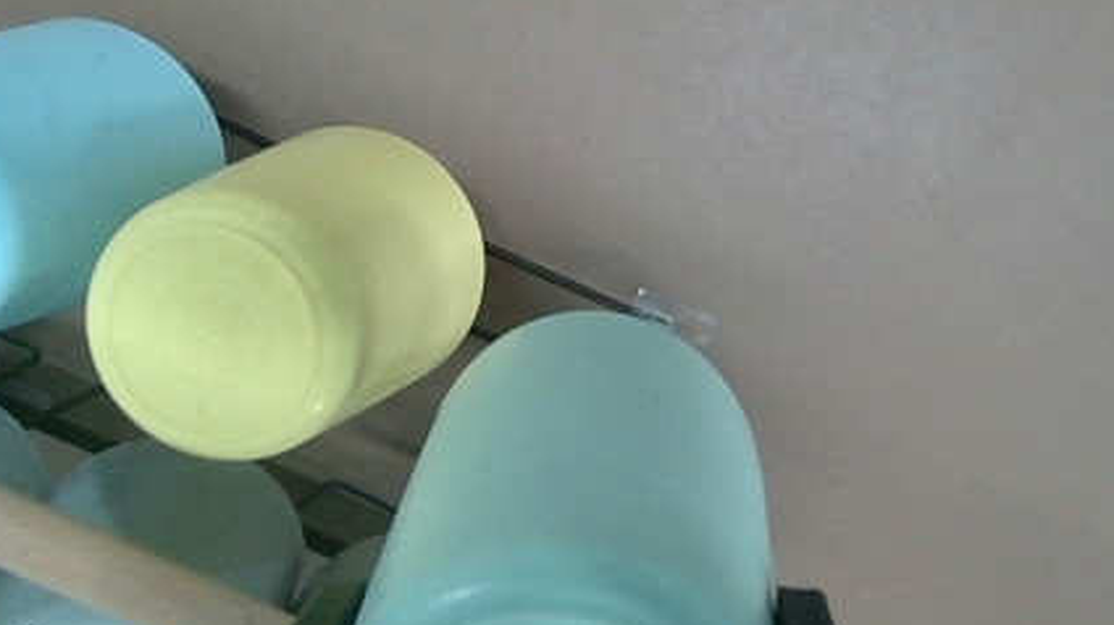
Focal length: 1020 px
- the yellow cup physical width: 5.9 cm
